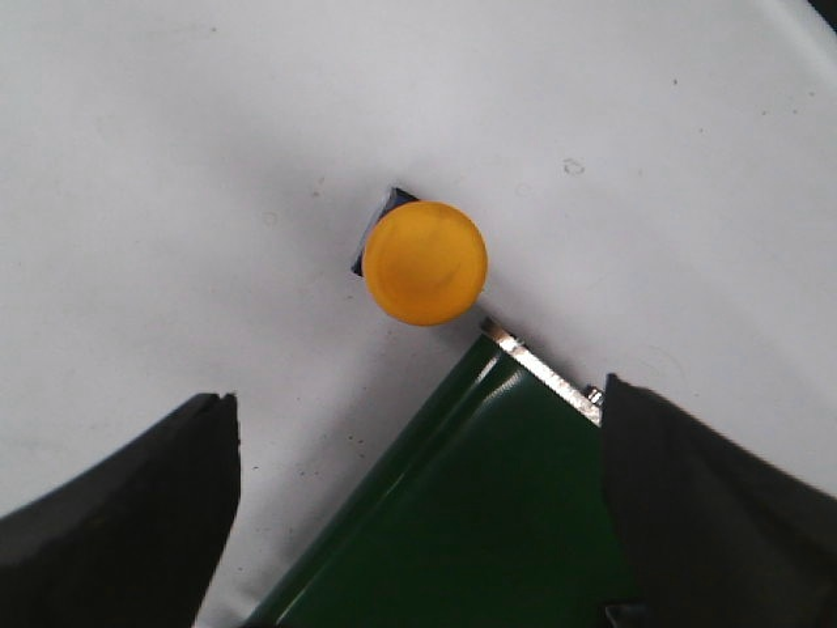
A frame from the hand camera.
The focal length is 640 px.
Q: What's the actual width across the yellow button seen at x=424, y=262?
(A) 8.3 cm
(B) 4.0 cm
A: (B)
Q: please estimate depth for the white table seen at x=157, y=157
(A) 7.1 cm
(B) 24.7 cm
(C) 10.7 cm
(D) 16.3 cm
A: (B)
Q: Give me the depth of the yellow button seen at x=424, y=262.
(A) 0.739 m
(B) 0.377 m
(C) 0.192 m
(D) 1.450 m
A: (C)
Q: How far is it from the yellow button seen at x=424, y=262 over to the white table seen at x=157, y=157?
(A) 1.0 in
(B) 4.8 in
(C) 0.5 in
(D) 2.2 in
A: (B)
